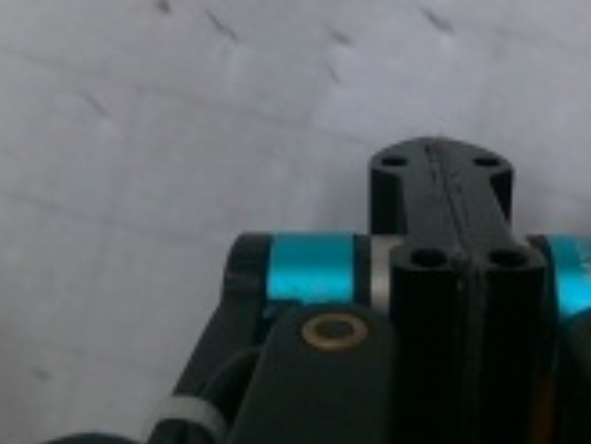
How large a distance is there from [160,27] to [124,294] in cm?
3.7

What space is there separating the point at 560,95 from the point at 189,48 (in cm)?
5.2

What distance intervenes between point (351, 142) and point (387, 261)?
0.04 m

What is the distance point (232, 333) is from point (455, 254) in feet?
0.07

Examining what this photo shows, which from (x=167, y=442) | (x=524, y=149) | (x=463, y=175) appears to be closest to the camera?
(x=167, y=442)

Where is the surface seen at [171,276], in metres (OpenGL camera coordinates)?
(-0.017, -0.007, -0.112)

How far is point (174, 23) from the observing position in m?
0.11

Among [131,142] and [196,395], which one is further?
[131,142]

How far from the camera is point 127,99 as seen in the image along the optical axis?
0.11 m

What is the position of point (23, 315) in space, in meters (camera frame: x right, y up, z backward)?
(-0.038, -0.013, -0.113)

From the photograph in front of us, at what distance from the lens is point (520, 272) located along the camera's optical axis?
71 mm

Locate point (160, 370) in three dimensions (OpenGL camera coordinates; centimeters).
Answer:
(-1.9, -2.0, -11.3)

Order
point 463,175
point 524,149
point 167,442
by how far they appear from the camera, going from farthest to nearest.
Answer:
point 524,149
point 463,175
point 167,442

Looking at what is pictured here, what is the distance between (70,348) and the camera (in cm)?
11.3

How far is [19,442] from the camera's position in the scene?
11.5cm

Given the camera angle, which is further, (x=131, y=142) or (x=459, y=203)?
(x=131, y=142)

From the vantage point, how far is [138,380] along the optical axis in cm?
11.3

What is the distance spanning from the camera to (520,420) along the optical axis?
7.6 cm

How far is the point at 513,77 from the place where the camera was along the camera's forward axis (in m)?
0.11

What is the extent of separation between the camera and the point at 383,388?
0.06 metres

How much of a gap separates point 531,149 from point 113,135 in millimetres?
58

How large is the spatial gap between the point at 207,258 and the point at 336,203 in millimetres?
20

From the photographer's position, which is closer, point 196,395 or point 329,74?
point 196,395
